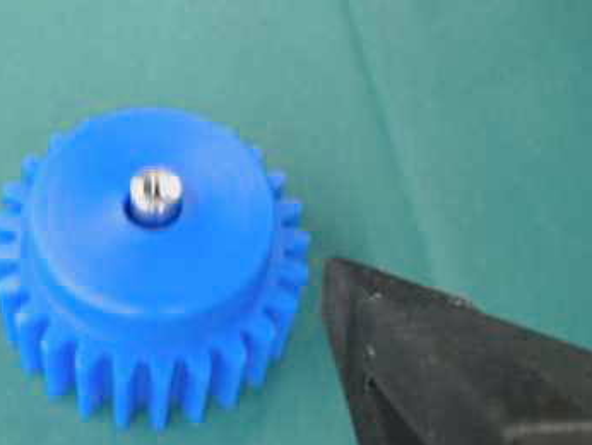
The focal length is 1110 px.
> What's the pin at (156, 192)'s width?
It measures about 1.2 cm.
